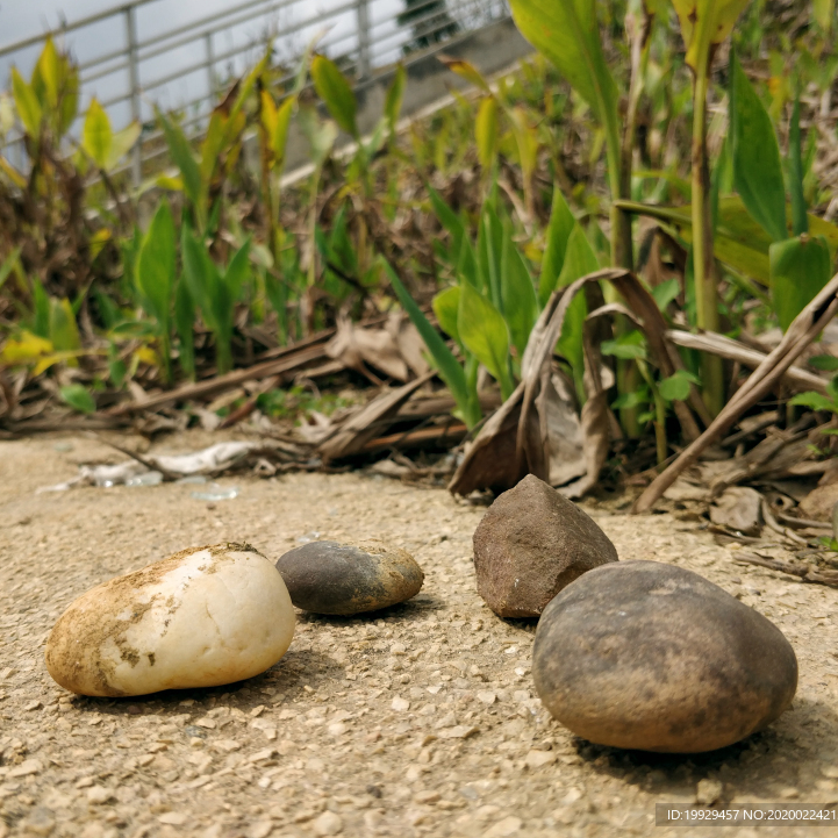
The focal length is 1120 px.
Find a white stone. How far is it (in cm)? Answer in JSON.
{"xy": [176, 625], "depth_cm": 31.3}
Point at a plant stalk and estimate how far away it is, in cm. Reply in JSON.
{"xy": [702, 238], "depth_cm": 47.2}
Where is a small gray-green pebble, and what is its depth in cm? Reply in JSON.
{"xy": [349, 577], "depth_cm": 36.9}
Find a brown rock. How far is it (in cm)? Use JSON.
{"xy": [660, 660], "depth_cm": 27.4}
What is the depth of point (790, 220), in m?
0.475
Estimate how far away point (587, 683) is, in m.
0.277
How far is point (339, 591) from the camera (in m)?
0.369
